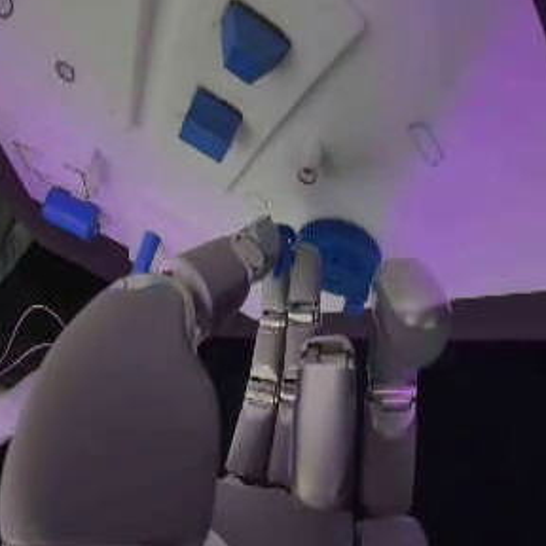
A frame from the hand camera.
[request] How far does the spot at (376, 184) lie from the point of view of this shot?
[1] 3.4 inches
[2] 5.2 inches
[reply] 2
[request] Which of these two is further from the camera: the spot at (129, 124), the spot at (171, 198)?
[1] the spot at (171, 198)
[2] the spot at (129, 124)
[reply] 1
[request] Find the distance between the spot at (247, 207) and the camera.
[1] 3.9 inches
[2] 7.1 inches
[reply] 2
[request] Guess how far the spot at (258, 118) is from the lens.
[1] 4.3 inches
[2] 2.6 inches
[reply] 1
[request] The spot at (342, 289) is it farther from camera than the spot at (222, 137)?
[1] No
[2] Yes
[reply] 2
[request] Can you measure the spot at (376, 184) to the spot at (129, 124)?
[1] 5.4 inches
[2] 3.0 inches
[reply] 1
